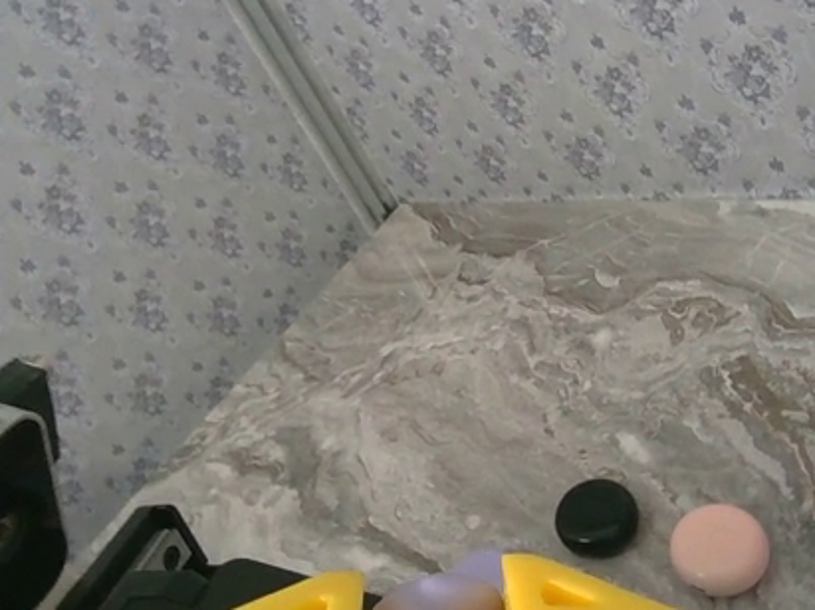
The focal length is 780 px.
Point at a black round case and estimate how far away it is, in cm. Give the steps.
Pixel: (597, 517)
Endpoints: (556, 517), (639, 517)
Apparent size = 639 − 556 = 83 px
Physical size ≈ 4.8 cm
Depth = focal length × physical size / apparent size = 780 × 4.8 / 83 = 45.1 cm
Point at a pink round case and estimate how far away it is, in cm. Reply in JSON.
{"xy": [718, 551], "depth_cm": 39.3}
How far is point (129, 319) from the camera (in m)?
0.769
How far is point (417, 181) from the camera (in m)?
0.906
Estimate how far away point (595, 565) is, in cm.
44.1
